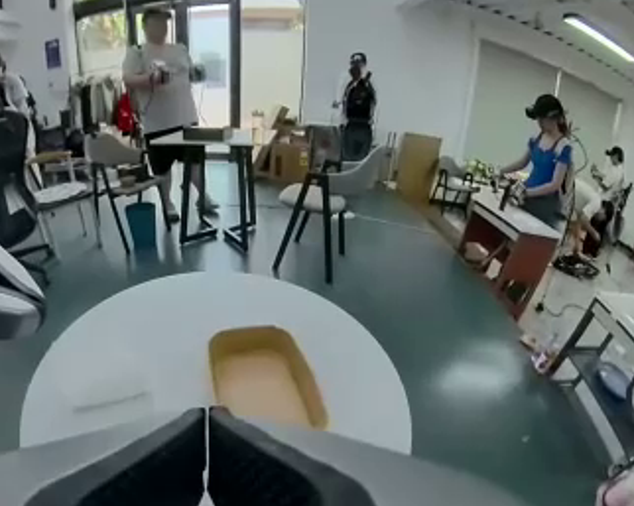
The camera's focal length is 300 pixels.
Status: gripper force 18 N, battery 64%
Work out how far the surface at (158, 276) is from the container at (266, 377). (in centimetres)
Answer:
150.2
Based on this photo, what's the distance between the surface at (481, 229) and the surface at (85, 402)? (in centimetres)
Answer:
274.0
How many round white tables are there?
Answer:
Just one
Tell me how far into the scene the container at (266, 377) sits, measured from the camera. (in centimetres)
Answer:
36.2
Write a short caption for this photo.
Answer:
A gripper faces a round white table in a busy workroom where several people stand and work.
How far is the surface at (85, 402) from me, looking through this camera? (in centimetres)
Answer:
24.9
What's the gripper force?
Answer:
The gripper force is 18 N.
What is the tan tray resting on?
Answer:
The round white table
